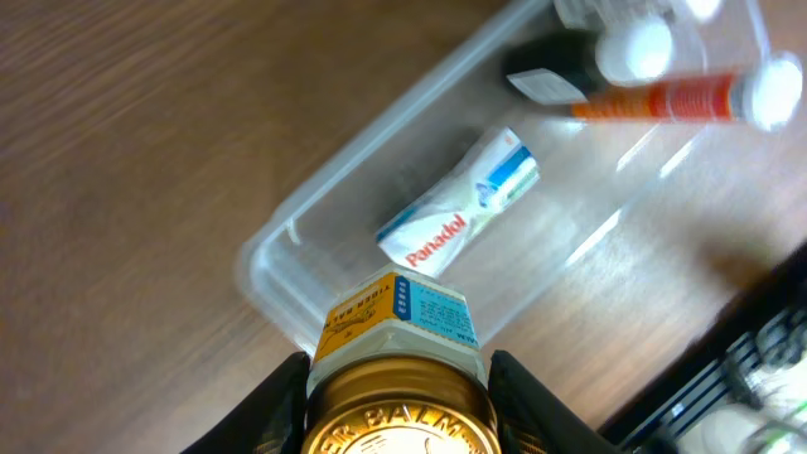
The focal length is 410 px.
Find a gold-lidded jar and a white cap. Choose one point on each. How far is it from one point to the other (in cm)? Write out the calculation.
Gold-lidded jar: at (396, 404), depth: about 7.2 cm
White cap: at (634, 49), depth: about 20.3 cm
Difference across the image: about 16.7 cm
Depth difference = 20.3 - 7.2 = 13.1 cm
Total distance = sqrt(difference across the image^2 + depth difference^2) = sqrt(16.7^2 + 13.1^2) = 21.2 cm
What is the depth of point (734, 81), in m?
0.214
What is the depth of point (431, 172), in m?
0.311
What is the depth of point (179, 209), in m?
0.268
